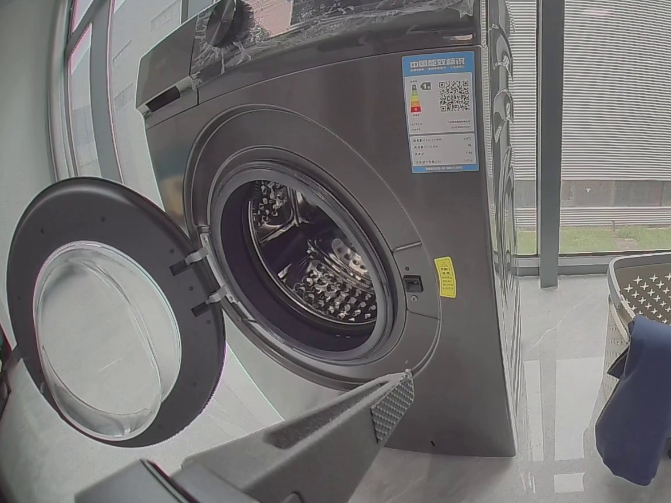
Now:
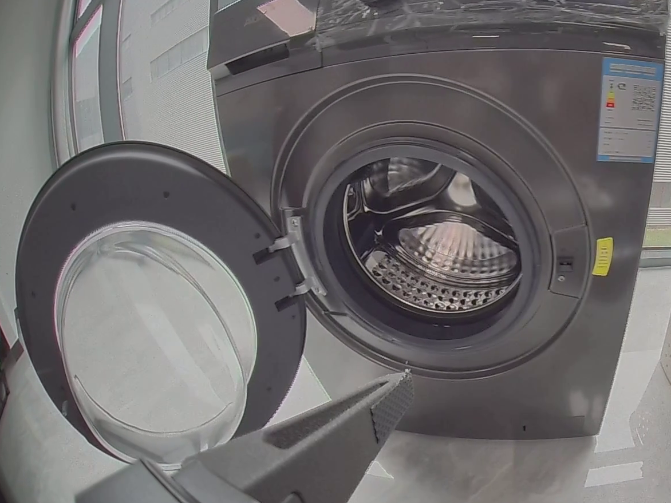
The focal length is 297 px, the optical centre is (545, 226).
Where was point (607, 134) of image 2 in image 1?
[418, 143]
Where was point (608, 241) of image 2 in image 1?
[447, 261]
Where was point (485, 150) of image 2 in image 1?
[318, 169]
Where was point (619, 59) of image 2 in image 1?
[418, 56]
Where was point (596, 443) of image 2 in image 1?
[514, 465]
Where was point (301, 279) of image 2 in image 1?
[216, 288]
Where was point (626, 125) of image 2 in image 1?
[438, 129]
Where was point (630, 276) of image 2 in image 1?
[485, 296]
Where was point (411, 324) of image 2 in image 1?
[312, 333]
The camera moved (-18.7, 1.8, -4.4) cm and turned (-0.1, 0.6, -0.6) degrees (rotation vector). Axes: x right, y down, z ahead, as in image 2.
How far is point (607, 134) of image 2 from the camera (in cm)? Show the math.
Same point in image 1: (418, 143)
Lens distortion: too large to triangulate
Estimated depth ~ 30.6 cm
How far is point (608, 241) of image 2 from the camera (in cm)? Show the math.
Same point in image 1: (447, 261)
Lens distortion: small
With the camera's turn undone = (447, 261) rotated by (0.1, -0.6, 0.6) degrees = (443, 260)
Parallax in x = 443 - 608 = -165 px
Pixels from centre = 443 - 545 = -102 px
Depth = (focal length * move right - pixels from centre * move ahead) / parallax = (297 * (-18.7) - (-102) * (-4.4)) / (-165) = (-5553.9 - 448.8) / (-165) = -6002.7 / (-165) = 36.4 cm
